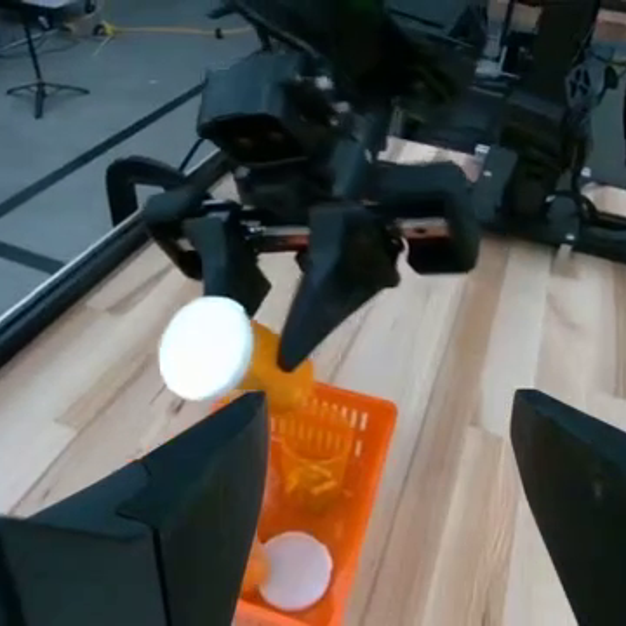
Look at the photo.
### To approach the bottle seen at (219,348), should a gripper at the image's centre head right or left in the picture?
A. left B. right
A.

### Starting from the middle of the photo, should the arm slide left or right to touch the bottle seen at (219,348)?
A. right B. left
B.

